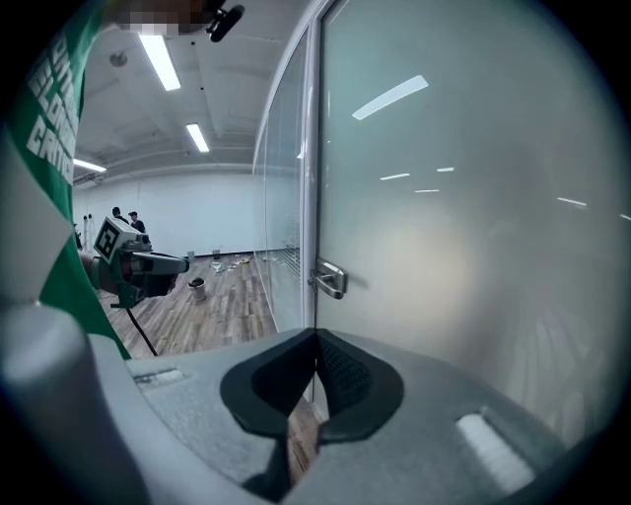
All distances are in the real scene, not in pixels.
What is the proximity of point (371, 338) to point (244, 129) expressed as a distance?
4.450 metres

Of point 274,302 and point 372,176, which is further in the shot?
point 274,302

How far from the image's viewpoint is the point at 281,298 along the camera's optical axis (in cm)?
106.7

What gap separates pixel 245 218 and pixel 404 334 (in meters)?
4.714

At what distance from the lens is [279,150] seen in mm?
805

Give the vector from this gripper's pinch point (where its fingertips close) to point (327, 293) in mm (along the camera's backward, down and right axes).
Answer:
(-332, 65, 35)

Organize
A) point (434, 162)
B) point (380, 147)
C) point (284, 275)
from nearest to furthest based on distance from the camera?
point (434, 162)
point (380, 147)
point (284, 275)

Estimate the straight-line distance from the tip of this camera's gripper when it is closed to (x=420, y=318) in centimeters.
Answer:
21.2

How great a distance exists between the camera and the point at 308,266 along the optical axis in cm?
54.9

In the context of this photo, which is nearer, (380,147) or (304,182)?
(380,147)

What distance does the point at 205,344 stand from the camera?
111.6cm

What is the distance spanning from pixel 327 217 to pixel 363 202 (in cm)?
16.4

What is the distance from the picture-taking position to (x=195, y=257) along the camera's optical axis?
3.734m

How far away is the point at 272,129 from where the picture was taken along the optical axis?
3.192ft

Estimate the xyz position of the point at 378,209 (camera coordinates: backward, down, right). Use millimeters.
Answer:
(-280, -90, 119)

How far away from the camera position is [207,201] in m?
3.539

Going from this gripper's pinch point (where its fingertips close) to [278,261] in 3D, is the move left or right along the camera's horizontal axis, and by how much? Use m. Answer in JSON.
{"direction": "left", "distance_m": 0.272}

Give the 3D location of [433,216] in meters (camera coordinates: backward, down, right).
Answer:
(-0.185, -0.056, 0.169)

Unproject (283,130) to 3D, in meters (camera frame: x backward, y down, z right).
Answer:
(-0.709, -0.718, -0.204)

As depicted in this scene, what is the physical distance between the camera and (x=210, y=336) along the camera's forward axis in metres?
1.226

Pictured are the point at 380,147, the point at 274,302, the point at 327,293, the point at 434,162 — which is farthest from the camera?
the point at 274,302

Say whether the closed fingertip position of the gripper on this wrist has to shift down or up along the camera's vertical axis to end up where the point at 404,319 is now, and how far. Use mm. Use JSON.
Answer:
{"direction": "down", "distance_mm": 66}

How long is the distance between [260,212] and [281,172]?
1104mm

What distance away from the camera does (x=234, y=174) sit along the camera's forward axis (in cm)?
368.1

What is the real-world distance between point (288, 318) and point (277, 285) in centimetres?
29.2

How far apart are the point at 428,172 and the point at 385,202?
94mm

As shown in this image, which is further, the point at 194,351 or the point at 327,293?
the point at 194,351
